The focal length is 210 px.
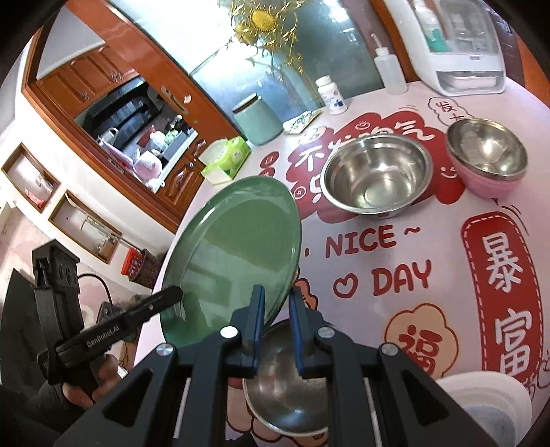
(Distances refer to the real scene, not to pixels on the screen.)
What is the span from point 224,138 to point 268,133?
0.241m

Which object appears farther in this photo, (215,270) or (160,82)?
(160,82)

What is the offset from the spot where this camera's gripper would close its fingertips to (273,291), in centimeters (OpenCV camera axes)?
(-0.3, -0.2, 0.0)

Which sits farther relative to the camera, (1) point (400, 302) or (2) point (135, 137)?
(2) point (135, 137)

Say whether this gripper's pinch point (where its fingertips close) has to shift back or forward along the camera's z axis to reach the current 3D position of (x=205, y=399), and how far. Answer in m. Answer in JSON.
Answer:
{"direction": "back", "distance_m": 0.086}

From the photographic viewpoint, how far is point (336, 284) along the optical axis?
9.27 inches

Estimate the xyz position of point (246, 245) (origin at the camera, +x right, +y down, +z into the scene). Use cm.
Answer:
(-2.3, 0.7, 16.4)

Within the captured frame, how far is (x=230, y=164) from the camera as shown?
537 millimetres

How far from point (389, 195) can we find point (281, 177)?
0.763 feet

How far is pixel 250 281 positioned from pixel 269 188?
0.075 meters

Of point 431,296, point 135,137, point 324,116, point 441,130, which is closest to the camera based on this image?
point 431,296

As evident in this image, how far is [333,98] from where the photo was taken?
41.9cm

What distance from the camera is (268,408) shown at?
14.5cm

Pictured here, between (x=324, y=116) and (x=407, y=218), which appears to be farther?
(x=324, y=116)

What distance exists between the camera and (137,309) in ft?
0.482

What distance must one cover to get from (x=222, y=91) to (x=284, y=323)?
2.288 feet

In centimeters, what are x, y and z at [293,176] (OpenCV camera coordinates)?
(3.5, -11.9, 40.0)

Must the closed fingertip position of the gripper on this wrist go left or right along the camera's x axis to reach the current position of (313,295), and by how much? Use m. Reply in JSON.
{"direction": "right", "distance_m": 0.044}

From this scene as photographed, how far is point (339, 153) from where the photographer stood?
0.284 meters

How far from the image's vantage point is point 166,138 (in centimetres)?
142.8

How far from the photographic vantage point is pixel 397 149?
242 millimetres

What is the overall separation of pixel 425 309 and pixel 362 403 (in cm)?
17.5

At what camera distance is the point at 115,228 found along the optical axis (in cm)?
126.8

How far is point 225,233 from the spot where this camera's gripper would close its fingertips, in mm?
83

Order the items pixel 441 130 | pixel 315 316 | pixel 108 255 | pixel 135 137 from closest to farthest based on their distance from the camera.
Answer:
pixel 315 316
pixel 441 130
pixel 108 255
pixel 135 137

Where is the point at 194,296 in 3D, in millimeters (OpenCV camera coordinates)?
(-74, 54, 176)

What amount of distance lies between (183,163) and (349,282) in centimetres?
159.1
